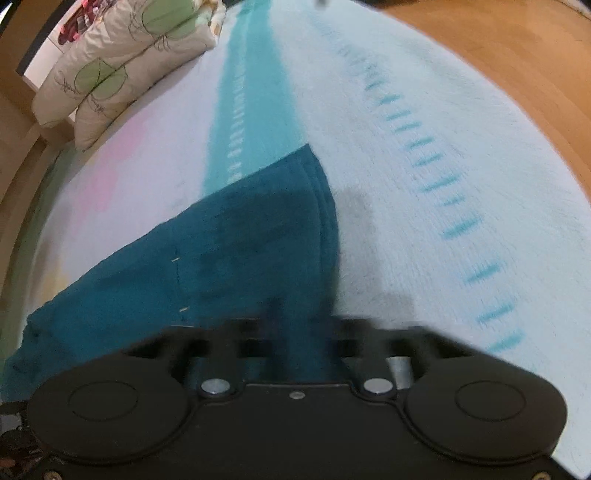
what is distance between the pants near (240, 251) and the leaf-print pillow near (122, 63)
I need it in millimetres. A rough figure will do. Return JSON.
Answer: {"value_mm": 647}
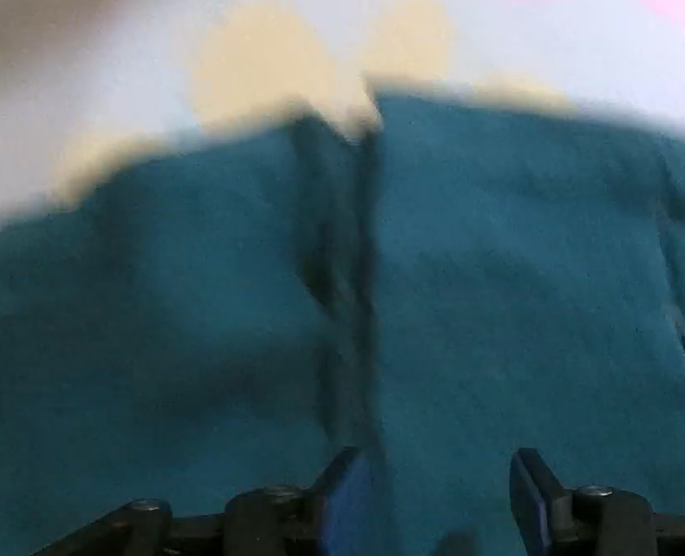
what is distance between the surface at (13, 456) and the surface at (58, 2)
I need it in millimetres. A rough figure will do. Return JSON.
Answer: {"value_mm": 269}
